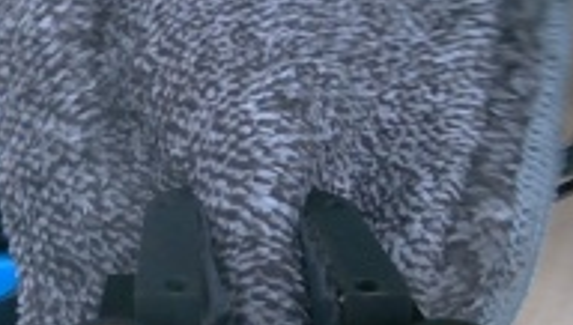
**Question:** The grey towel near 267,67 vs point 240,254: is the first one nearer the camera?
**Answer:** No

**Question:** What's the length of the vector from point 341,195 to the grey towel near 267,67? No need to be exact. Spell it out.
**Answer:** Three centimetres

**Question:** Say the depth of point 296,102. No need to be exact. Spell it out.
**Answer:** Twelve centimetres

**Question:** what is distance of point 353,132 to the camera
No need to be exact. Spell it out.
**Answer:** Twelve centimetres

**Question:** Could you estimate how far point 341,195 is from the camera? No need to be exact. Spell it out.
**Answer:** Twelve centimetres

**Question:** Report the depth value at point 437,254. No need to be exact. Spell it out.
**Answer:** Twelve centimetres

